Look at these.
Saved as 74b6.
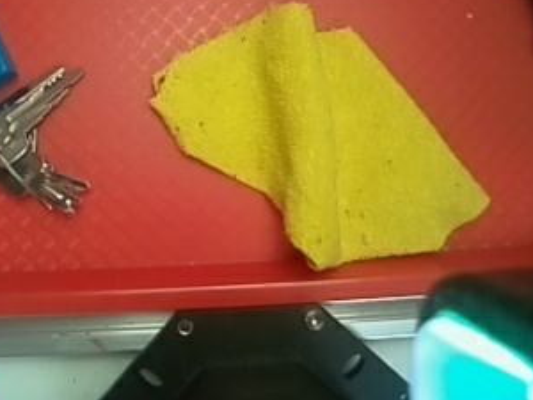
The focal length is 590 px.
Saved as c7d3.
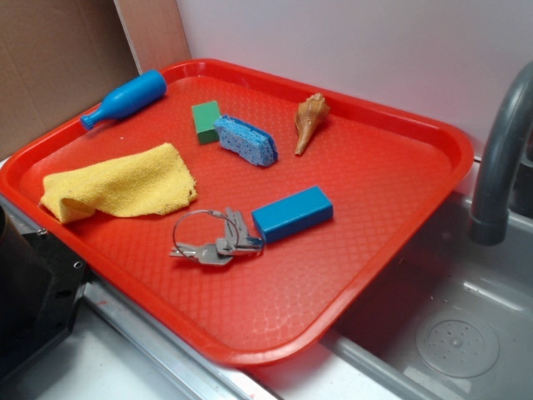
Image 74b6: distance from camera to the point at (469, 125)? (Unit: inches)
11.8 in
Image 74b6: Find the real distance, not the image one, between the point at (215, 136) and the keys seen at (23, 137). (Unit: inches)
3.6 in
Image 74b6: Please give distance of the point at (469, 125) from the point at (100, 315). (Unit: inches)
8.0 in
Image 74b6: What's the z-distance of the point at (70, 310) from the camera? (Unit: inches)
10.4 in
